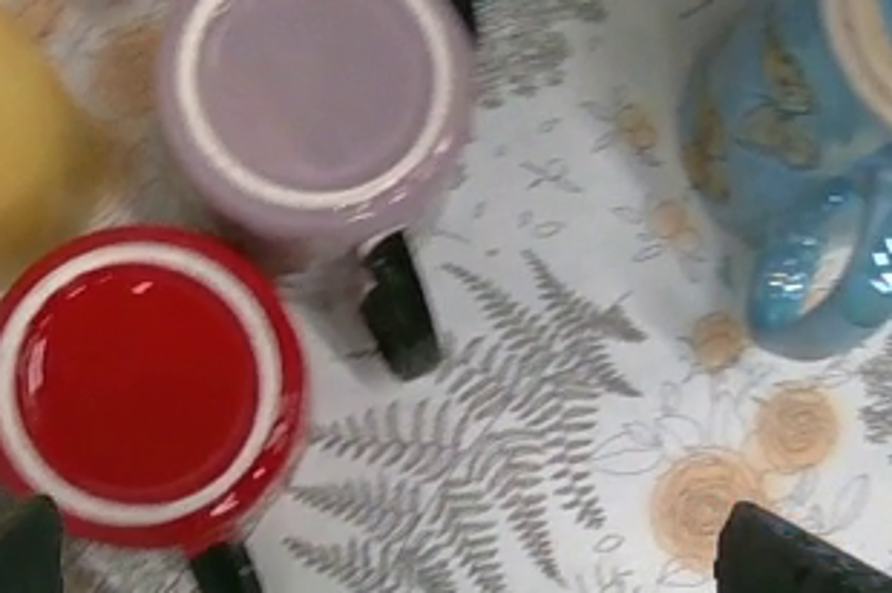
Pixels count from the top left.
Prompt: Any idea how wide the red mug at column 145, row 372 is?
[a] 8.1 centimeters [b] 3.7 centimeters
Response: [a] 8.1 centimeters

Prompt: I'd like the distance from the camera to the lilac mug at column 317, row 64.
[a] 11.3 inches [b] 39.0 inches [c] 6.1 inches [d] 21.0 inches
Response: [a] 11.3 inches

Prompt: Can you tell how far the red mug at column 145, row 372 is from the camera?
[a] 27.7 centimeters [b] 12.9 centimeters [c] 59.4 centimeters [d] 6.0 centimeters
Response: [a] 27.7 centimeters

